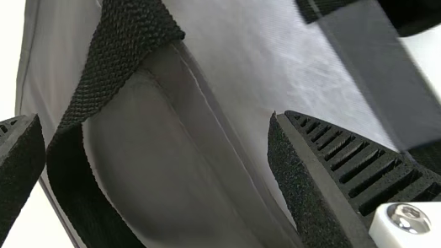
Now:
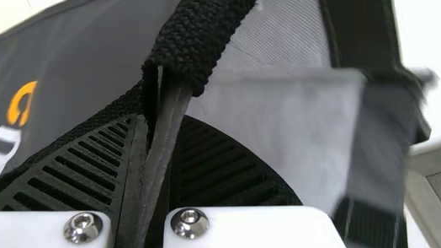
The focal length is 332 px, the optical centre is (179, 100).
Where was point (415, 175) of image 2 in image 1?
out of view
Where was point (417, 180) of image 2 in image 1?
out of view
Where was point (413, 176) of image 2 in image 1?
out of view
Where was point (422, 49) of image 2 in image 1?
out of view
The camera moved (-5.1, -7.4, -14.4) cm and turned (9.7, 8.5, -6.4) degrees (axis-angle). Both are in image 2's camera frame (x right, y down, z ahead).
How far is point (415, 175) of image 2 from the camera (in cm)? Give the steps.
Same point in image 1: out of view, so can't triangulate
Depth by eye ≈ 43.6 cm
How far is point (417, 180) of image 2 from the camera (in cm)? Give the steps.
Same point in image 1: out of view, so can't triangulate
Depth by eye ≈ 43.4 cm
